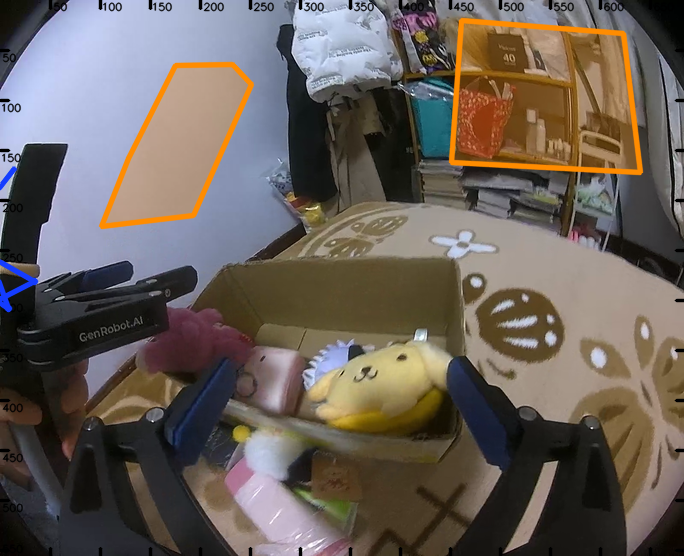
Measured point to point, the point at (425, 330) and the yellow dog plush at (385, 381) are 123 mm apart.
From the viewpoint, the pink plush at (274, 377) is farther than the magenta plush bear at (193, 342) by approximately 35 mm.
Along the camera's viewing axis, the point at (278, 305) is 309 mm out.
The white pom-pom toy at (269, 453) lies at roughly 179 mm from the camera.
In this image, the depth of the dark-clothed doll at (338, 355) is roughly 237 mm.
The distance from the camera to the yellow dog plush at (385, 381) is 147 mm.
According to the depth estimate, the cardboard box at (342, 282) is 256 mm from the camera.
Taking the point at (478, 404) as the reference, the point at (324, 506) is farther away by 72 mm.
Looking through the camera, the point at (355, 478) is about 178 mm away.
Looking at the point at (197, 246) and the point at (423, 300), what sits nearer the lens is the point at (423, 300).
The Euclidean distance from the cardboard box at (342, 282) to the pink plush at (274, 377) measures 111 mm.
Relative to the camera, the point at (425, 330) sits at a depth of 255 mm.
